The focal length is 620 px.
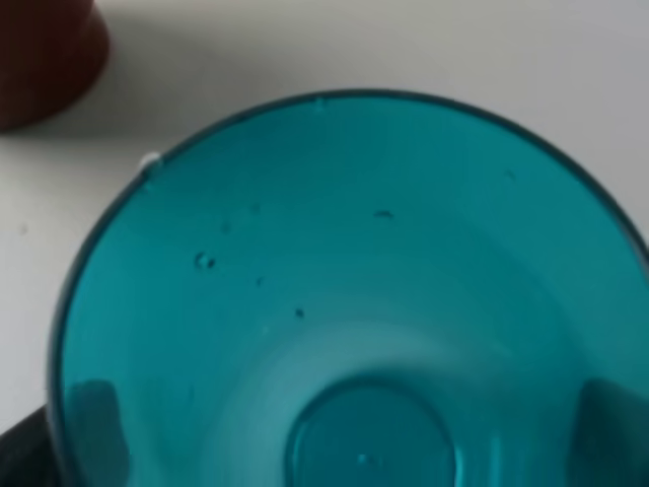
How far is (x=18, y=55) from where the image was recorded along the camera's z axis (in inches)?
7.25

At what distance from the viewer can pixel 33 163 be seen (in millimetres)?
208

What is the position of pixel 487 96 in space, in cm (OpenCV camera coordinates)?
(5.4, -5.0, 21.0)

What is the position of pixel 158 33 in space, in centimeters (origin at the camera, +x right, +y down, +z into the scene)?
(-6.2, -7.8, 23.0)

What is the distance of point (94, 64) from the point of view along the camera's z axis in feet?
0.691

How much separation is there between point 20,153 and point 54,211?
28 mm

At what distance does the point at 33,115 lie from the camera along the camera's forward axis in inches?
8.19

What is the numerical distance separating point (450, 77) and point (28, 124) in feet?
0.476

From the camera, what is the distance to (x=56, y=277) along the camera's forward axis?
18.8 cm

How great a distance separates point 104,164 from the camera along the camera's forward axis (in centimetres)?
20.6

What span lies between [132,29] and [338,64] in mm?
78

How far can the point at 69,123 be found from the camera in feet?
0.702

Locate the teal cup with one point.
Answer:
(355, 304)

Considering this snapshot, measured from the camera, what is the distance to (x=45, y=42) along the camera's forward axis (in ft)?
0.612
